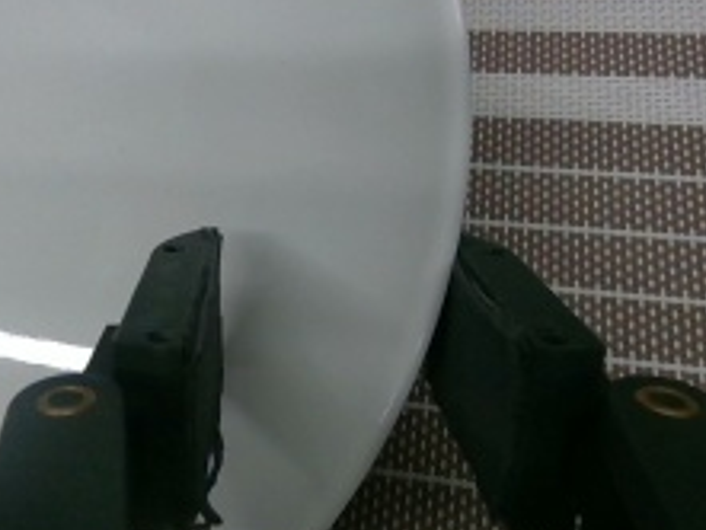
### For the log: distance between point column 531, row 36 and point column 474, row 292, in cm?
9.7 cm.

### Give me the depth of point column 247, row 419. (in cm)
9.0 cm.

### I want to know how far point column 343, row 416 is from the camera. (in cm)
8.8 cm.

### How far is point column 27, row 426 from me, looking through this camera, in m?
0.061 m.

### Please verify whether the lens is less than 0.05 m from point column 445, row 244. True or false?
False.

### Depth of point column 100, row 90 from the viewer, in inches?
4.4 in.

